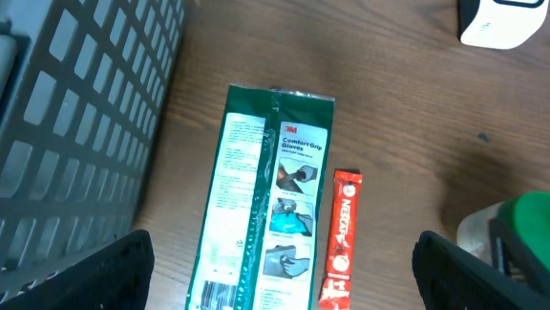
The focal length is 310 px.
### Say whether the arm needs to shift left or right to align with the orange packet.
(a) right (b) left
(a) right

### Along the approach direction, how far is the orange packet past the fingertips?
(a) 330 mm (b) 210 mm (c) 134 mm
(b) 210 mm

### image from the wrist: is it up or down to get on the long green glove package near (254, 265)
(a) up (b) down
(b) down

